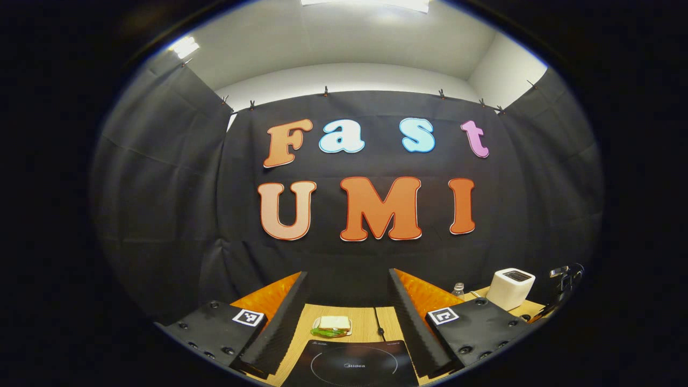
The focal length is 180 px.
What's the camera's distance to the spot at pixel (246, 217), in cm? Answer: 81.3
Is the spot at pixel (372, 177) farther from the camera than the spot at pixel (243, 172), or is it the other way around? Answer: spot at pixel (243, 172)
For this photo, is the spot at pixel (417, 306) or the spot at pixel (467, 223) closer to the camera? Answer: spot at pixel (417, 306)
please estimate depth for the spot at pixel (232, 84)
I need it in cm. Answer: 191.3
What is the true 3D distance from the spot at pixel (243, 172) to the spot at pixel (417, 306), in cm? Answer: 101.4
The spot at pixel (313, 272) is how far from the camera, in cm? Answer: 71.2
